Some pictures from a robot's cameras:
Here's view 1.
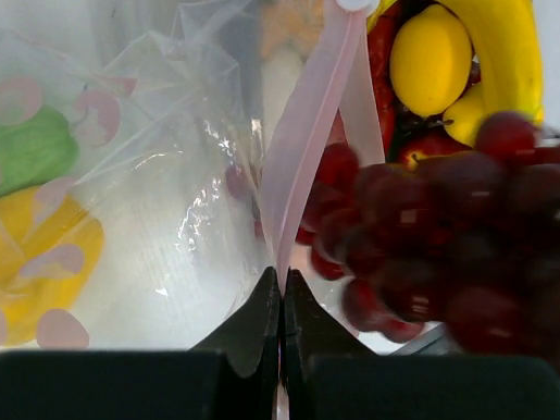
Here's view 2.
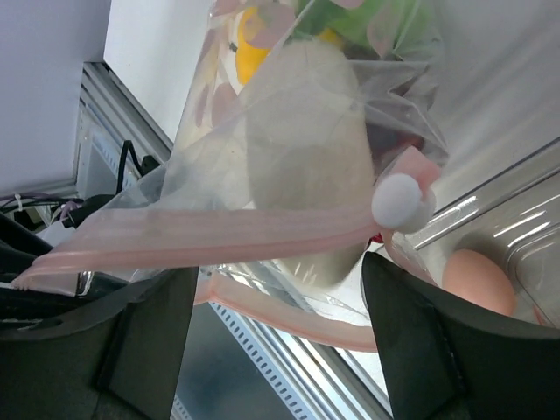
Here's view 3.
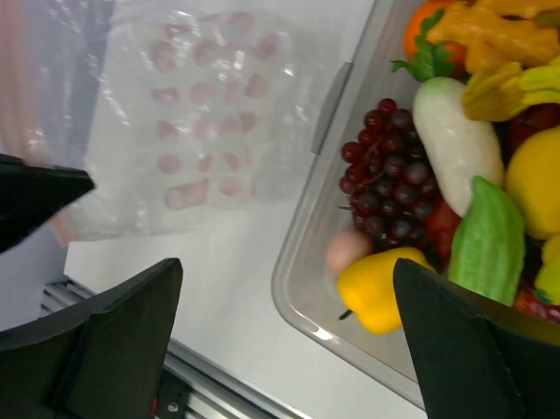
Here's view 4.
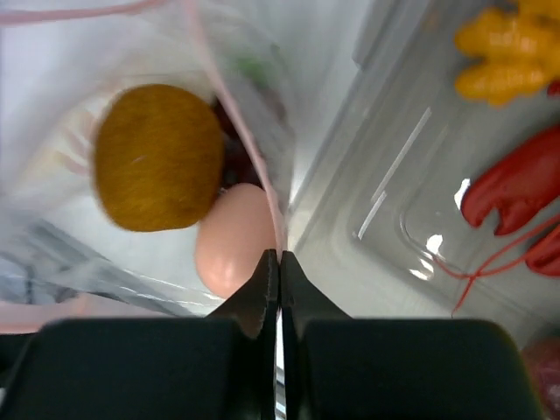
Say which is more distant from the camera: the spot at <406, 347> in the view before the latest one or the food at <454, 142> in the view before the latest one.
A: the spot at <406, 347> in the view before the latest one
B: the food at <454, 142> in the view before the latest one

A: the spot at <406, 347> in the view before the latest one

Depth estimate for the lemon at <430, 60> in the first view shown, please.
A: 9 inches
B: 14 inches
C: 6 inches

B: 14 inches

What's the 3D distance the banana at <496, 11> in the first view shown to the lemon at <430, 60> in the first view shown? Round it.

2 inches

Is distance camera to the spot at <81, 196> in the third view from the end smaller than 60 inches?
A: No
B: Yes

B: Yes

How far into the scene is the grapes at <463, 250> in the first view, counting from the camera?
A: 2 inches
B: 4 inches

B: 4 inches

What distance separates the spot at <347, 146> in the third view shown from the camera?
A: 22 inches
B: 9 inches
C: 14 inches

C: 14 inches

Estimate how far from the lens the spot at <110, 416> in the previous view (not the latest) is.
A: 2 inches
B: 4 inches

B: 4 inches

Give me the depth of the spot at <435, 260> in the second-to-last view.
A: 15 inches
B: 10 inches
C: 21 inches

A: 15 inches

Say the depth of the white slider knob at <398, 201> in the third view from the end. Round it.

4 inches

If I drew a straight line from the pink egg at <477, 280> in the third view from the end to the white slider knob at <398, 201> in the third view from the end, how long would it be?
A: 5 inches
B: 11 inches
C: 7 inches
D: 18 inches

C: 7 inches

